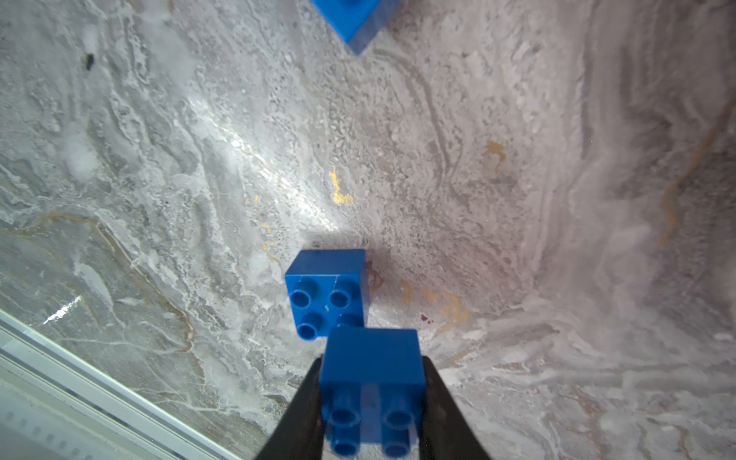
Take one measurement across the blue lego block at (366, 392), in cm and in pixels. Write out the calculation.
True span ≈ 2.8 cm
Edge pixels: (320, 391), (424, 394)
Span in pixels = √((424 - 320)² + (394 - 391)²) = 104 px
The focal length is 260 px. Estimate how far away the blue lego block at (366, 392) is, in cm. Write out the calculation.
Distance from the camera = focal length × true span / span in pixels = 260 × 2.8 / 104 = 7.0 cm
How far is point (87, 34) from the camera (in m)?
0.097
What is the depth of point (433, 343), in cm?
13.7
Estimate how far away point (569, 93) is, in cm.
8.9
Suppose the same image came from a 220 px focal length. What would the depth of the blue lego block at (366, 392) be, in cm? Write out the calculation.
Distance from the camera = focal length × true span / span in pixels = 220 × 2.8 / 104 = 5.9 cm
